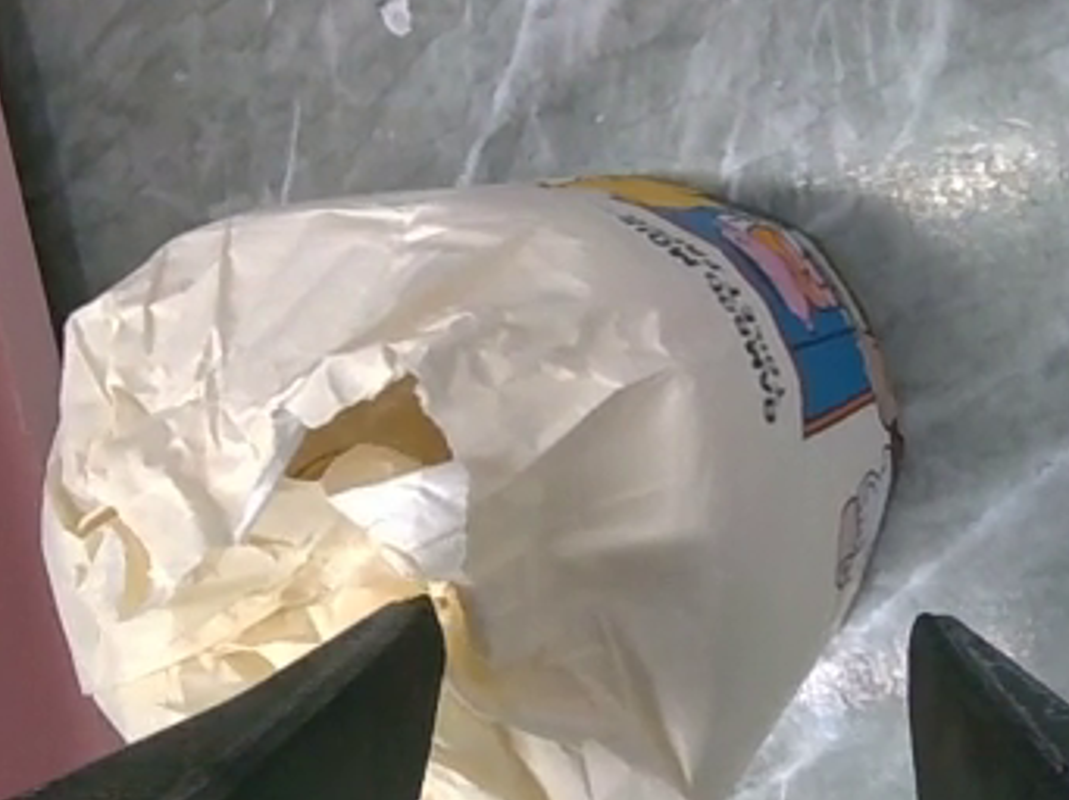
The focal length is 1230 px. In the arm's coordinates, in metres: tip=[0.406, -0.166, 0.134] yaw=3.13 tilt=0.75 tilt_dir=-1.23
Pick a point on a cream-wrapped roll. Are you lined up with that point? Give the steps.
Cream-wrapped roll: pixel (579, 410)
Where the gripper would land if it went straight down: (715, 597)
Offset right in the image: about -0.013 m
Offset up in the image: about 0.026 m
Image right, in the arm's axes = (cos(yaw), sin(yaw)) = (cos(3.13), sin(3.13)) = (-1.000, 0.012)
Image up, in the arm's axes = (-sin(yaw), cos(yaw)) = (-0.012, -1.000)
Move = offset right * image right + offset up * image up = -0.013 * (-1.000, 0.012) + 0.026 * (-0.012, -1.000) = (0.013, -0.026) m
New position = tip + move = (0.406, -0.166) + (0.013, -0.026) = (0.419, -0.192) m
Distance to move = sqrt(0.013^2 + (-0.026)^2) = 0.029 m
Lined up (within 0.02 m)? 0.029 >= 0.02, so no
